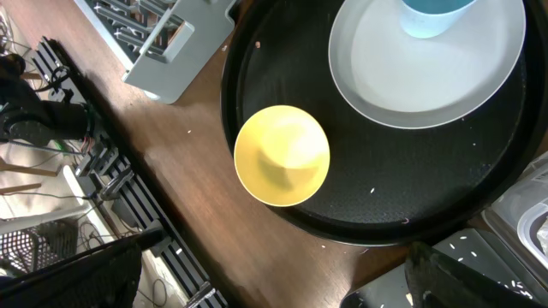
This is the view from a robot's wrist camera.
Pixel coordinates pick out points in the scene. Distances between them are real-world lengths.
### Compute the norm of the vector from the spot at x=435, y=228 to the spot at x=375, y=205. Tell me briefly.
~6.6 cm

### Under 80 cm from the camera, the spot at x=280, y=238? True or false?
true

### Does the spot at x=287, y=49 appear deeper in the image than the spot at x=94, y=85? True or false?
false

### What's the z-distance of the spot at x=240, y=202 from the camera? Answer in a sentence.
I'd say 41.0 cm.

### Camera distance of the spot at x=38, y=52? Tell me briefly.
Depth: 53.4 cm.

